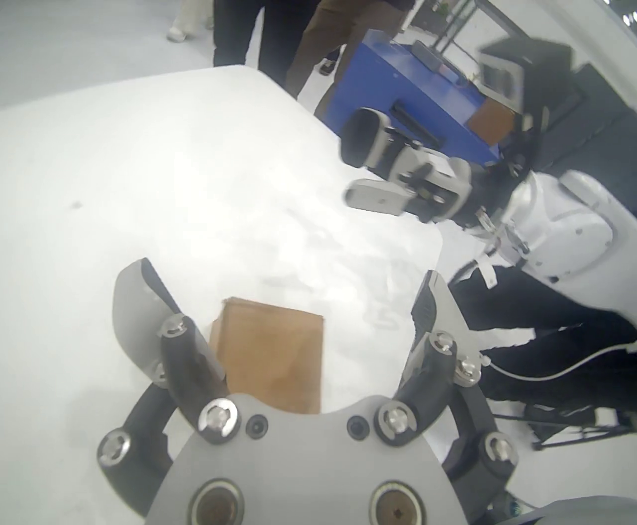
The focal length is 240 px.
| lens-to-point x=198, y=355 distance | 7.2 cm |
| point x=390, y=376 distance from lens | 29.9 cm |
| point x=520, y=350 camera range | 71.5 cm |
| distance camera to point x=547, y=81 | 12.2 cm |
| estimated 3D distance, point x=491, y=426 to point x=390, y=376 | 25.5 cm |
| point x=491, y=426 camera depth | 6.8 cm |
